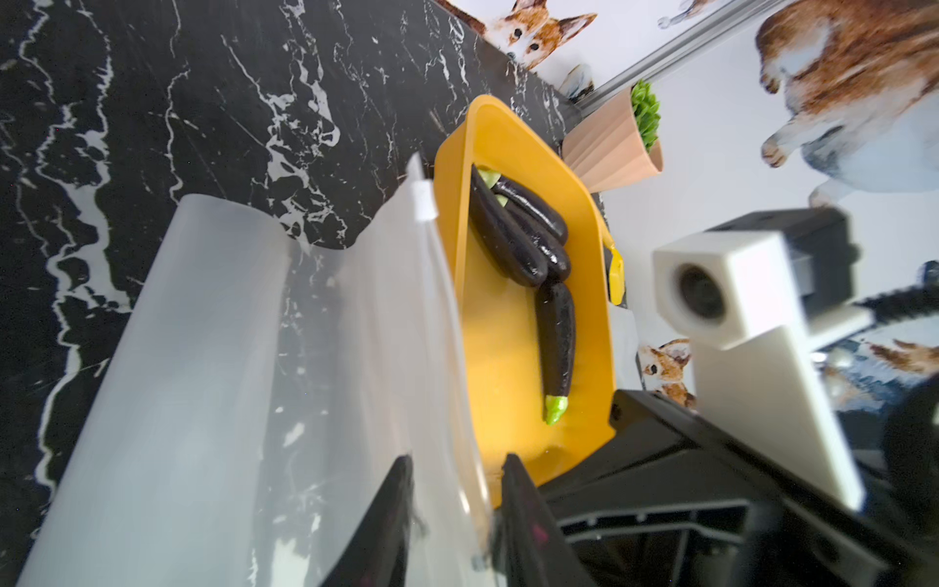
gap fingertips the yellow tray at [508, 356] = 26.7 centimetres
